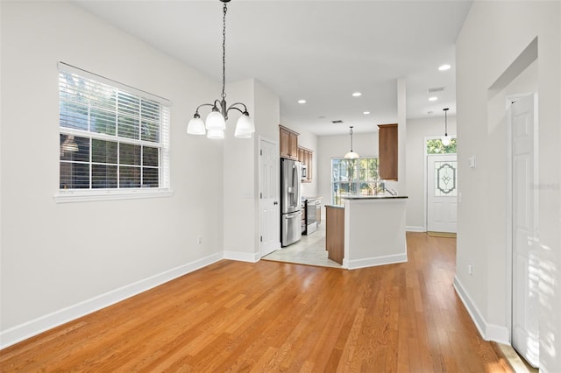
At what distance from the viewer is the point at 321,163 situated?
998 cm

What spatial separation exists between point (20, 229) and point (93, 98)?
1.42 metres

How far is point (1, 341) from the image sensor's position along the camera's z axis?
221cm

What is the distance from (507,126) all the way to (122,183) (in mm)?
3762

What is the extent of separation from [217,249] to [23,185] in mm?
2865

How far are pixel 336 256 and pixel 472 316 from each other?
2.17m

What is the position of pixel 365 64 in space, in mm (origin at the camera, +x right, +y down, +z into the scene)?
(1238, -1772, 4137)

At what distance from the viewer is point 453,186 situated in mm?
7340

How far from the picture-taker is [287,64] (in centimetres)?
414

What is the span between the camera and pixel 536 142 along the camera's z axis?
1.91 meters

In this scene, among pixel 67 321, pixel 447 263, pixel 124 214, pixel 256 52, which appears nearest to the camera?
pixel 67 321

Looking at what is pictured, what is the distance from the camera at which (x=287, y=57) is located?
391 centimetres

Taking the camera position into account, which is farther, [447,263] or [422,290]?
[447,263]

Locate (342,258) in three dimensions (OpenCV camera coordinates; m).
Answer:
(0.97, 1.13, 4.48)

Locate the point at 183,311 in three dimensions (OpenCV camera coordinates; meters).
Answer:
(-0.98, 1.26, 2.89)

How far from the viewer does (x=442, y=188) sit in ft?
24.4

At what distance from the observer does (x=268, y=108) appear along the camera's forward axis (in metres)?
5.20

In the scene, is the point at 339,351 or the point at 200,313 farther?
the point at 200,313

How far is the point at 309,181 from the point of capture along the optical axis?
29.5 ft

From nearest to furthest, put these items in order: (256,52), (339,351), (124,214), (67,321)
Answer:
(339,351), (67,321), (124,214), (256,52)

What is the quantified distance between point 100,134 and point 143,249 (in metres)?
1.40

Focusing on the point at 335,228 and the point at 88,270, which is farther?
the point at 335,228

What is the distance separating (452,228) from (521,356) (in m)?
5.86
